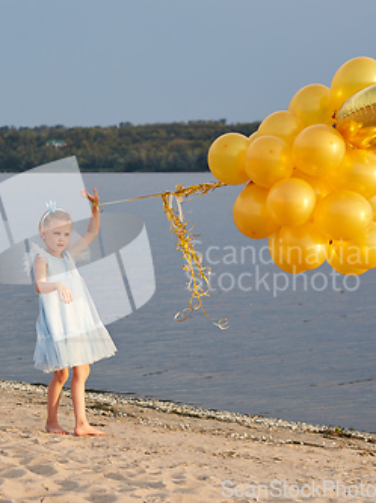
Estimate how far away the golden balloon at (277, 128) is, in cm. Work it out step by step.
Opposite edges: (249, 140), (303, 126)
Real size ~ 40.8 cm
Size in pixels = sqrt((303 - 249)**2 + (140 - 126)**2) = 56 px
Focal length ~ 700 px
Distance = focal length * real size / size in pixels = 700 * 40.8 / 56 = 510.0 cm
